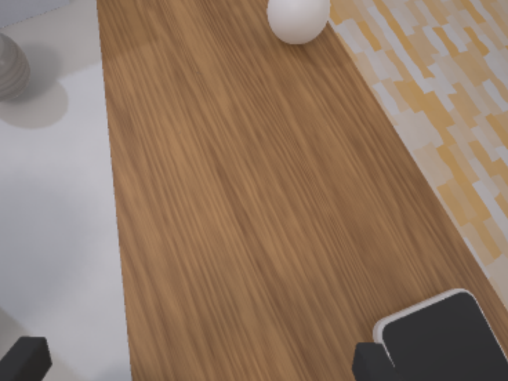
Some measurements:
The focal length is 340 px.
Quick one: lateral offset from the jaws to the ball at (298, 8) in inches? right by 1.8
Quick one: lateral offset from the jaws to the surface at (109, 282) in inches? left by 2.4
wrist view, fingers at the ball at (298, 8), up or down? up
How much more must the gripper move forward for its fingers to be level with the ball at (298, 8) in inches? Number only. 6.8
How much approach distance remains between the fingertips and the surface at (109, 282) in inches? Number only. 3.3
